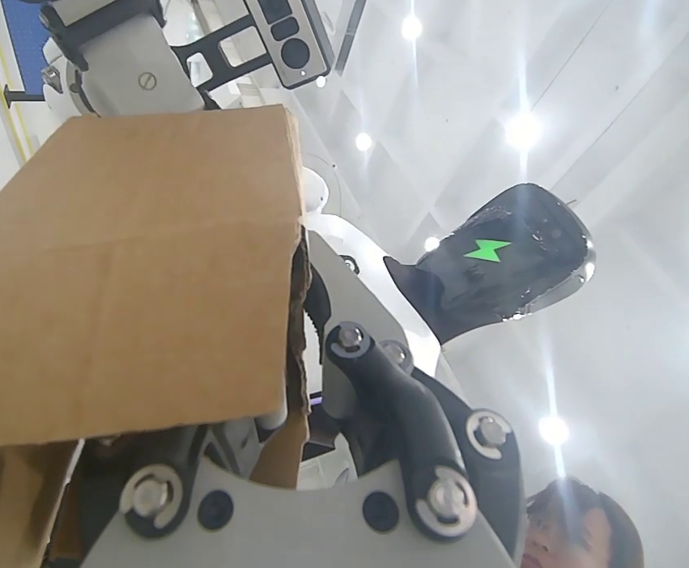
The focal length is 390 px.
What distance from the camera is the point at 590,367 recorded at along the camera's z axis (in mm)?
4070

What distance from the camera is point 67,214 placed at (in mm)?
84

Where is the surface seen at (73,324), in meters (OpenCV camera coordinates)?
(-0.050, 0.008, 0.067)

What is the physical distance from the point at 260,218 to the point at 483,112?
488.4 cm

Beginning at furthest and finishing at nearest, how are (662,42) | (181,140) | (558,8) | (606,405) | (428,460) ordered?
(606,405) → (558,8) → (662,42) → (181,140) → (428,460)

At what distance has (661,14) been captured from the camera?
3007 mm

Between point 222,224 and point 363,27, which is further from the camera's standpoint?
point 363,27

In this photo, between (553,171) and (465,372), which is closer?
(553,171)

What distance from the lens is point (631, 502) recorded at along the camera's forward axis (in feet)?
12.668

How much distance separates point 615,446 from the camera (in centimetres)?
398.4

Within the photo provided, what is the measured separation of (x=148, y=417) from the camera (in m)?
0.061

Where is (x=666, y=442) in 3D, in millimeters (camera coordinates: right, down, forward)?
(2747, 1354, 3561)

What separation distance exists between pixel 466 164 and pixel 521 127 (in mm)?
761

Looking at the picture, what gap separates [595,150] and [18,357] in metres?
4.632

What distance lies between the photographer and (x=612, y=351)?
3.878m

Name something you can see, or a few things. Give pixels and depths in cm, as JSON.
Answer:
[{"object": "cardboard", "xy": [116, 274], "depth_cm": 7.4}]

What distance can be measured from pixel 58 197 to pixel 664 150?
437.8 centimetres

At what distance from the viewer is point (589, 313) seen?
13.118ft
